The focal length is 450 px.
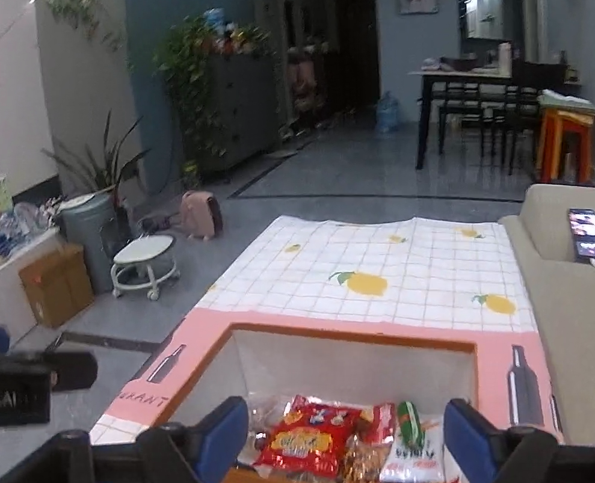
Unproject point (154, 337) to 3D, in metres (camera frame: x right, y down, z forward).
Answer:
(-0.497, 0.316, 1.478)

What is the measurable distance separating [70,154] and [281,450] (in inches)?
87.26

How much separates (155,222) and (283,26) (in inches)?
135.74

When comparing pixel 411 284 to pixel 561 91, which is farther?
pixel 561 91

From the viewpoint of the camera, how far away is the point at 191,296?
173.1 cm

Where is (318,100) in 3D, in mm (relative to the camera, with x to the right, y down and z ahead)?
(234, -1787, 5526)

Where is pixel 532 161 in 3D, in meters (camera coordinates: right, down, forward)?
(1.820, -0.682, 3.188)

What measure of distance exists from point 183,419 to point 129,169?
8.276 ft

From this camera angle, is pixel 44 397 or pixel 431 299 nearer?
pixel 44 397

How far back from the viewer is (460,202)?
8.343ft

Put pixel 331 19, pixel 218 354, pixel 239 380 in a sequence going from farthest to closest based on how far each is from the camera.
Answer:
pixel 331 19 > pixel 239 380 > pixel 218 354

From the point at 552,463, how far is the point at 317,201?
2.689 m

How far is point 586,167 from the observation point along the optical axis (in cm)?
230.9

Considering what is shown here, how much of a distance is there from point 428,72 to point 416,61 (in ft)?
5.895

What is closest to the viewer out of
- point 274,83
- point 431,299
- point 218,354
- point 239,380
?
point 218,354

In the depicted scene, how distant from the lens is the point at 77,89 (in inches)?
85.15

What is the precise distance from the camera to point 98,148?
92.25 inches

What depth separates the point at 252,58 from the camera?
142.00 inches

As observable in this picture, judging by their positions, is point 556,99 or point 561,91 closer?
point 556,99

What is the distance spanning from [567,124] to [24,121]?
9.570 feet

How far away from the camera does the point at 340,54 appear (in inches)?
225.52

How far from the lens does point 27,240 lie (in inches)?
67.55

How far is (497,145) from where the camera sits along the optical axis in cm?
371.9
